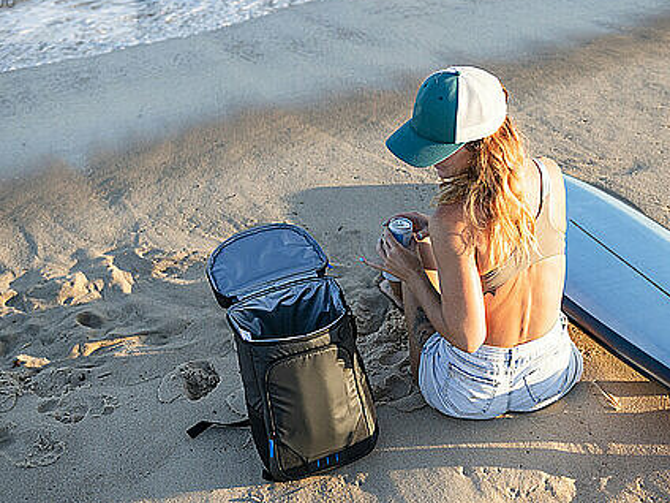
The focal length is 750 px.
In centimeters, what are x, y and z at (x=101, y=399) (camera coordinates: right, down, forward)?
(-107, 68, 353)

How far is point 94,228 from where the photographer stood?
16.2 ft

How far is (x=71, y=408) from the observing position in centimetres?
349

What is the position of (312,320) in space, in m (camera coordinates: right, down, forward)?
(-0.09, 0.29, 3.15)

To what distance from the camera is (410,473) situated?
3.02 m

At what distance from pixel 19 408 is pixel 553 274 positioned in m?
2.44

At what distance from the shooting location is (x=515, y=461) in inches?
118

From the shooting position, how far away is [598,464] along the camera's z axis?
2.98 meters

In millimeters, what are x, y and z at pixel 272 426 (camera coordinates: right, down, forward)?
(-232, 653, 2838)

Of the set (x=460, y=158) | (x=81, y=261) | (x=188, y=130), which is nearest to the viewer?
(x=460, y=158)

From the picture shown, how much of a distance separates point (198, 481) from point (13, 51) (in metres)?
5.77

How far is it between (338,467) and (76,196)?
313 cm

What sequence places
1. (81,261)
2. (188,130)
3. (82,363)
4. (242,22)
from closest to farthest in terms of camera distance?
(82,363) → (81,261) → (188,130) → (242,22)

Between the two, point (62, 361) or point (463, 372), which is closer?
point (463, 372)

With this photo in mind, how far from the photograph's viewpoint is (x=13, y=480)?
3145 mm

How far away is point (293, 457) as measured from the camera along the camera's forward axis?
2895 mm

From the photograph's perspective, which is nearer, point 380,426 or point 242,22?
point 380,426

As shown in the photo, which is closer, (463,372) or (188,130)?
(463,372)

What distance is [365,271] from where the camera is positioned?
168 inches

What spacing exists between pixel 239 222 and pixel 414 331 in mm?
2005

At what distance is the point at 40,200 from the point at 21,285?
1.03 metres

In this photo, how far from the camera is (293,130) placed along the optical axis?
5.88 metres

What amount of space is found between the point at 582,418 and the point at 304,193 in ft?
8.36
